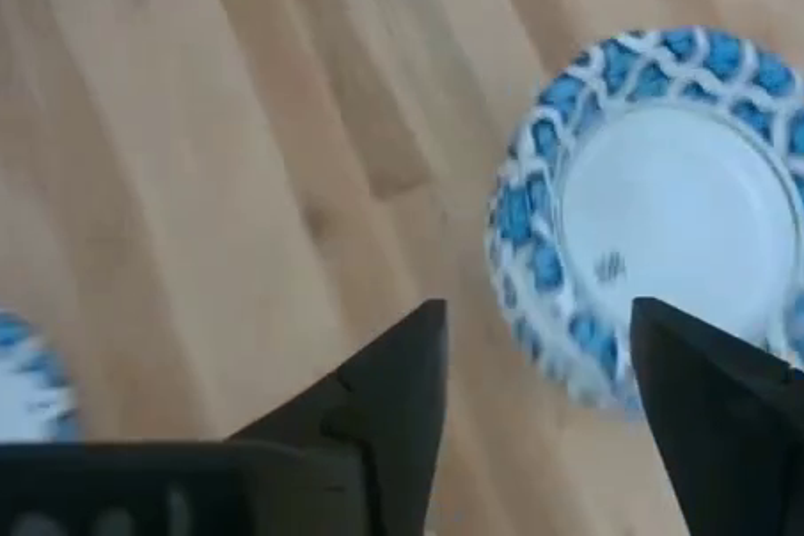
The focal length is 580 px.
Is the target, the blue-rimmed white bowl @ column 685, row 208, left or right of where the fingers are?
Options: right | left
right
How far ahead of the fingertips is the blue-rimmed white bowl @ column 685, row 208, measured along the gripper's pointing direction?
Options: 7 inches | 9 inches | 5 inches | 13 inches
7 inches
